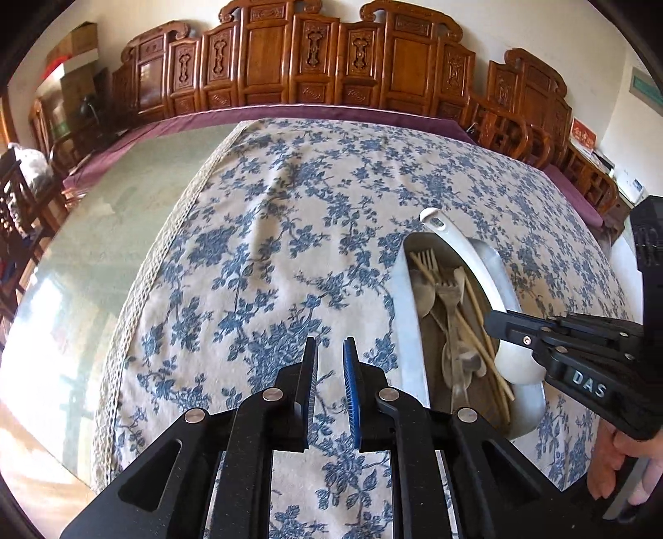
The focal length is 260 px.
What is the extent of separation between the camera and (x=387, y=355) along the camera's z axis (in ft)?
0.746

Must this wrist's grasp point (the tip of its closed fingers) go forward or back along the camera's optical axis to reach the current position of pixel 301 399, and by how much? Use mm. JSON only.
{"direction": "back", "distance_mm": 50}

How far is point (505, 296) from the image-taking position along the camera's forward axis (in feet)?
0.738

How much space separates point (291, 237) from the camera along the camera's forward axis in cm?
30.9

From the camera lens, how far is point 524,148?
0.613 meters

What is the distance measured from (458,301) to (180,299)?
0.306m

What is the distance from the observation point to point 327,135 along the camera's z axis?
1.632 feet

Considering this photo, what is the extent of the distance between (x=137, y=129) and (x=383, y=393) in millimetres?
1667

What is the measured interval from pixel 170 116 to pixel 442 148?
141.2 centimetres

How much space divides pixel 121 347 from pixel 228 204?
0.804 ft

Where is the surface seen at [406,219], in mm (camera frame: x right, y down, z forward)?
(107, -89, 344)

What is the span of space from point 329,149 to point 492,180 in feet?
1.223

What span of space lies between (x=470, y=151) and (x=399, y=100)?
710 millimetres

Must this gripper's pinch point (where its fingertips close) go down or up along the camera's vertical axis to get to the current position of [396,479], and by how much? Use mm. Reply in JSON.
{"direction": "down", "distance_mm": 16}

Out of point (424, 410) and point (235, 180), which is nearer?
point (424, 410)

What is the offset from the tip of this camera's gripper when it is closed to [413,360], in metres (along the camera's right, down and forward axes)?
(0.065, 0.027, 0.057)

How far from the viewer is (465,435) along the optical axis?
0.183 ft

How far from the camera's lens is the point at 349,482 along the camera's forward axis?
0.521ft

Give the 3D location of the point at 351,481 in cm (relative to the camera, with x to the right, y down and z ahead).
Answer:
(1.6, 16.1, 16.0)

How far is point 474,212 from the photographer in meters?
0.371

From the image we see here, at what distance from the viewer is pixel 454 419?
64 millimetres

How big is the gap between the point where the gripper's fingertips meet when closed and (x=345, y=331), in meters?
0.111

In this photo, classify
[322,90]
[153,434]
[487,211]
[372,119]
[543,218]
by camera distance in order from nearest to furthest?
[153,434], [487,211], [543,218], [372,119], [322,90]

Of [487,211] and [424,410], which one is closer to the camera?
[424,410]

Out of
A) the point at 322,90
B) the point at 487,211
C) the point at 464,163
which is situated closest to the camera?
the point at 487,211

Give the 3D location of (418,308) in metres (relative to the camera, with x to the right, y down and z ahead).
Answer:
(0.090, 0.027, 0.249)

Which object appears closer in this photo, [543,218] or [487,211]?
[487,211]
